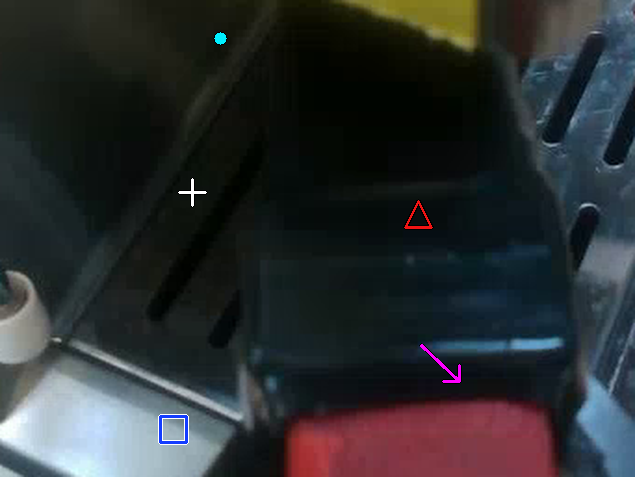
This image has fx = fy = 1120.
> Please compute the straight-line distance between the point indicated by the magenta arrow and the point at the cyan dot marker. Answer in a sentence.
The Euclidean distance from the point indicated by the magenta arrow to the point at the cyan dot marker measures 201 millimetres.
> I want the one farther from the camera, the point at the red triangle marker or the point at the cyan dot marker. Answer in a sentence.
Of the point at the red triangle marker and the point at the cyan dot marker, the one sitting further away is the point at the cyan dot marker.
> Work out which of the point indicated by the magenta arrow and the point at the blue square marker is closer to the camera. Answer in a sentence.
Between the point indicated by the magenta arrow and the point at the blue square marker, the lens is nearest to the point indicated by the magenta arrow.
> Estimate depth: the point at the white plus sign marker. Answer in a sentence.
The z-distance from the camera to the point at the white plus sign marker is 265 millimetres.
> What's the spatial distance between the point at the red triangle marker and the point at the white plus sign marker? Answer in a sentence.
The estimated distance from the point at the white plus sign marker to the point at the red triangle marker is 179 millimetres.
